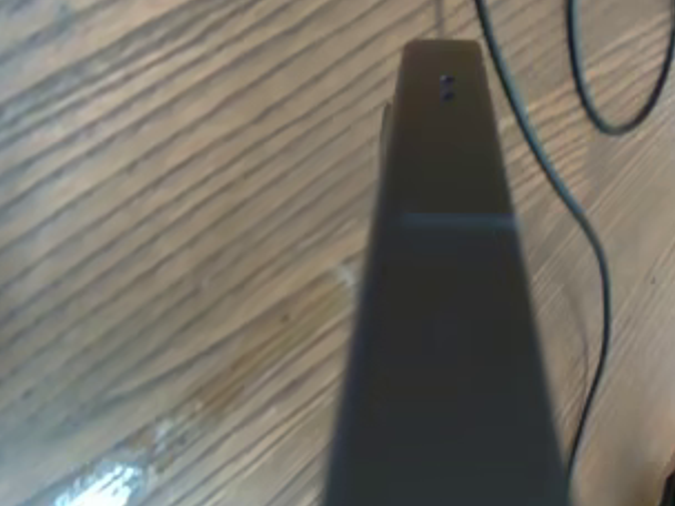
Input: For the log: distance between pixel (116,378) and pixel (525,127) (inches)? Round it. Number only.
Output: 9
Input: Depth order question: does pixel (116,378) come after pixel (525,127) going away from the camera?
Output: no
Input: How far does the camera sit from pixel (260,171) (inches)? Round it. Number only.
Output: 10
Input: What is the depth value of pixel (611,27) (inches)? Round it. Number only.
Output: 16
